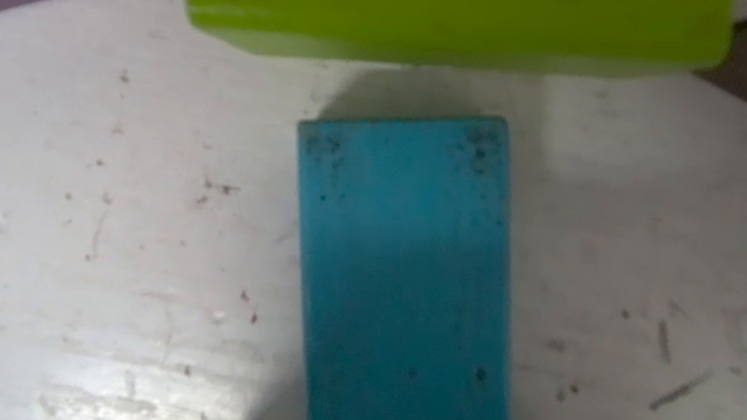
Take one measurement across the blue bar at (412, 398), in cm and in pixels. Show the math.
Real span ≈ 2.8 cm
Edges: (307, 400), (508, 398)
Span in pixels = √((508 - 307)² + (400 - 398)²) = 201 px
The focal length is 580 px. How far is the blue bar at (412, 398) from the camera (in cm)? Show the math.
Depth = focal length × real span / span in pixels = 580 × 2.8 / 201 = 8.1 cm
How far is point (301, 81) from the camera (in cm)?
9.4
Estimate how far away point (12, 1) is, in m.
0.090
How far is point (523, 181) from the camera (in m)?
0.095
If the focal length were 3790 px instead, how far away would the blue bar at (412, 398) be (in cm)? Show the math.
Depth = focal length × real span / span in pixels = 3790 × 2.8 / 201 = 52.8 cm
